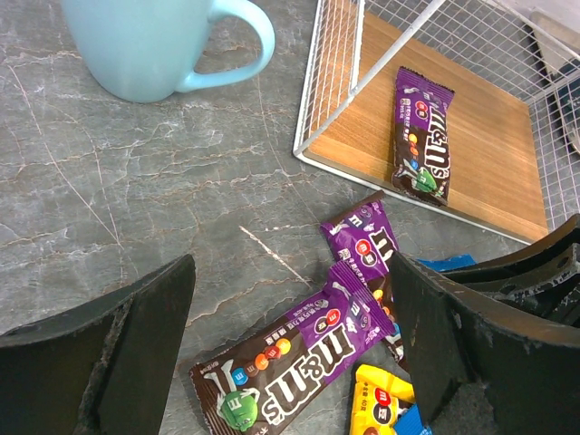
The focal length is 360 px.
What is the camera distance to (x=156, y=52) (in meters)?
0.19

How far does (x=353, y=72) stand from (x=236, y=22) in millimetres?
142

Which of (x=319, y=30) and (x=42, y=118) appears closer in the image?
(x=42, y=118)

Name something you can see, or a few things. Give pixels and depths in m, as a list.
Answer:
- light blue mug [146,41]: 0.180 m

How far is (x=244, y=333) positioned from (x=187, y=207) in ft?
0.29

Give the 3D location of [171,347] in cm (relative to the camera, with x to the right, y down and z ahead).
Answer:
(-4.3, 4.4, 12.2)

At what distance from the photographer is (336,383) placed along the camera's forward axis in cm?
24.0

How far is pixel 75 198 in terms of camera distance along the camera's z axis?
20.7cm

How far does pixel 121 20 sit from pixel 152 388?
16.1 centimetres

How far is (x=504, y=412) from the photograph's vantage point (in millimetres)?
70

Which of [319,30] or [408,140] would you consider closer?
[408,140]

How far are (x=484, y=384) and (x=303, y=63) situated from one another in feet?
0.98

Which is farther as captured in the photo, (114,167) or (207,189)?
(207,189)

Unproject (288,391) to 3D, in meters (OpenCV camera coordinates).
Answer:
(-0.004, 0.102, 0.208)

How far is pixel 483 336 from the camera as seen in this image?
7.5 cm

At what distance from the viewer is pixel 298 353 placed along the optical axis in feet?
0.70

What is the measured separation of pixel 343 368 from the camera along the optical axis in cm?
23.2

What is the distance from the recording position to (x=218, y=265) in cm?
23.0
